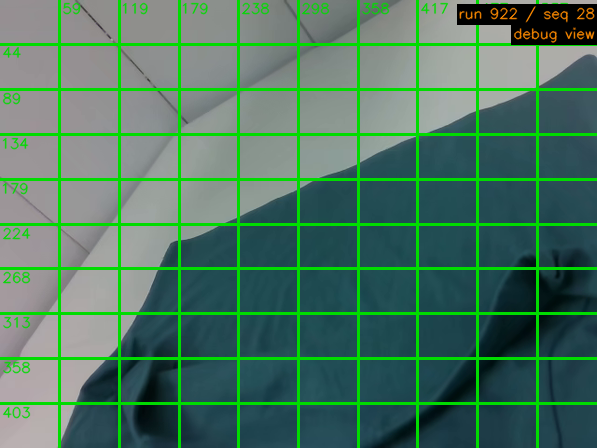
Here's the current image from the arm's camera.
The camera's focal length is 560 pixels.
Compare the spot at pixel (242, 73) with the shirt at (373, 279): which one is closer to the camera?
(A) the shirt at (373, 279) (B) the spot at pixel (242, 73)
A
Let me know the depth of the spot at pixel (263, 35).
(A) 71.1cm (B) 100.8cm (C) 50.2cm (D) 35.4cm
B
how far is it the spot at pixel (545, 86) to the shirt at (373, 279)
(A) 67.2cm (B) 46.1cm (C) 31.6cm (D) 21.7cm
D
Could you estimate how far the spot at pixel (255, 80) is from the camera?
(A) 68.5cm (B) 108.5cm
B
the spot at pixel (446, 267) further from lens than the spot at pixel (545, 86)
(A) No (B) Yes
A
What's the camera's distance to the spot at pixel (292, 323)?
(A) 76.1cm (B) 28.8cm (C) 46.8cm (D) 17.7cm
C
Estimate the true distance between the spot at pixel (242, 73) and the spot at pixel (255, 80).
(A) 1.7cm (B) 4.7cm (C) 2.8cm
C
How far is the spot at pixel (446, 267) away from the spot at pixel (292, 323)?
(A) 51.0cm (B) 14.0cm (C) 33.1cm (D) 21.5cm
B
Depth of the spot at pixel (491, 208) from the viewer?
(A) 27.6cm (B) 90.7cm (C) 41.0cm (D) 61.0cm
C
